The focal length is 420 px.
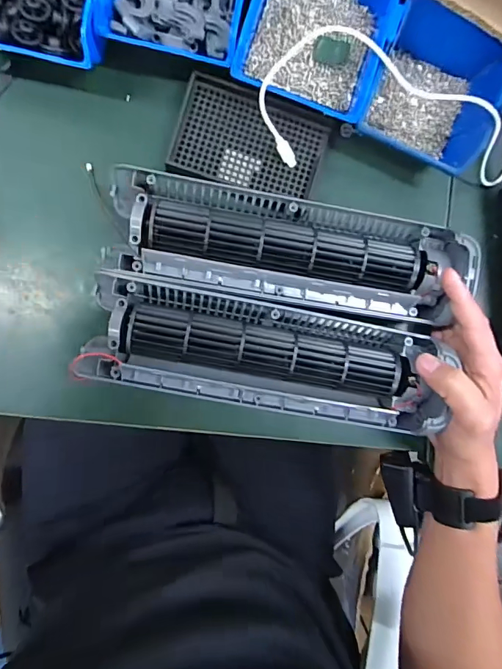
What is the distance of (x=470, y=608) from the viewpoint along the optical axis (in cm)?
38.3

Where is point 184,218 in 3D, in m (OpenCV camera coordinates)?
(-0.053, -0.092, 0.336)

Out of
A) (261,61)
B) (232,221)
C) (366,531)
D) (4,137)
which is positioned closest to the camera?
(232,221)

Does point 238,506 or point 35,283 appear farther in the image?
point 238,506

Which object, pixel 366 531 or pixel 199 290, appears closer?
pixel 199 290

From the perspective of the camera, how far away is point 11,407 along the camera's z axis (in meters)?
0.401

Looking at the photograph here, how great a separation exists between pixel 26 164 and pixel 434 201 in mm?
425

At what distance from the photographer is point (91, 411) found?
17.41 inches

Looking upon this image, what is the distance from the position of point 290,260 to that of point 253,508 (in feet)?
1.063

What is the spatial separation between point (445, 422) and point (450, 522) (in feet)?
0.349

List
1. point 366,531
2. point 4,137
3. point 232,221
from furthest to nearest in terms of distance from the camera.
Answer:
point 366,531 → point 4,137 → point 232,221

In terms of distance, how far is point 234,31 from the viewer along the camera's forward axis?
339 mm

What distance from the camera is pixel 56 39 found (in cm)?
35.3

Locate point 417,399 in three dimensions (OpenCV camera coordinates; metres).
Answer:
(0.144, 0.056, 0.363)

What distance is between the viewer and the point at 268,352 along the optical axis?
1.135ft

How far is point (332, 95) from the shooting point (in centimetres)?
38.6

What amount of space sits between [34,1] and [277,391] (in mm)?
373

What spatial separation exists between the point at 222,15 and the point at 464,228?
0.315 metres

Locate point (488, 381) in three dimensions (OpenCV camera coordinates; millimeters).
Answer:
(194, 39, 345)

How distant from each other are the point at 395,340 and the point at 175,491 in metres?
0.343

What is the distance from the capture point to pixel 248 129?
1.279ft

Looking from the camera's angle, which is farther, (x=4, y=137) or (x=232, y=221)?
(x=4, y=137)

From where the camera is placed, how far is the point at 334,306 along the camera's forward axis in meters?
0.357
